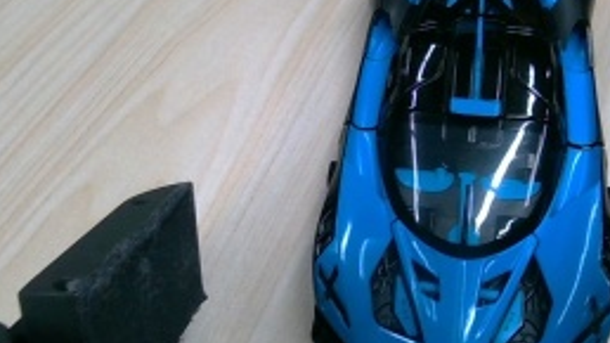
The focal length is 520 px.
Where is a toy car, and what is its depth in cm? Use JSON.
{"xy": [464, 318], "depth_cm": 11.0}
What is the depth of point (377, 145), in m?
0.127
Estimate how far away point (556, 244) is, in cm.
10.6
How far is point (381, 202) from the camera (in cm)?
12.1
